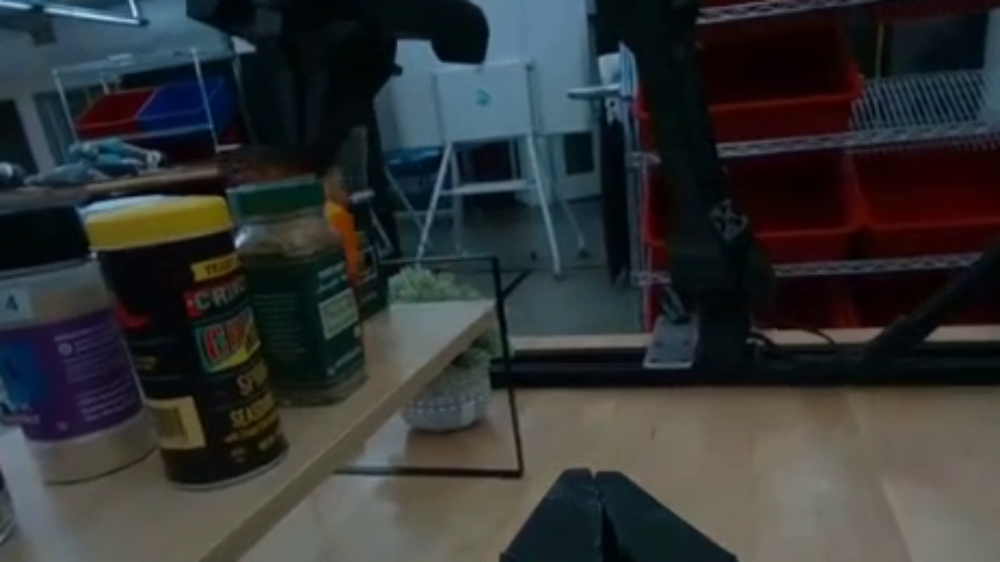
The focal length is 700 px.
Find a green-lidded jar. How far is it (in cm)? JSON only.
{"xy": [288, 241], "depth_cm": 31.8}
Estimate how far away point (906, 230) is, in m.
1.738
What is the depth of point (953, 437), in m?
0.558
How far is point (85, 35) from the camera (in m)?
4.145
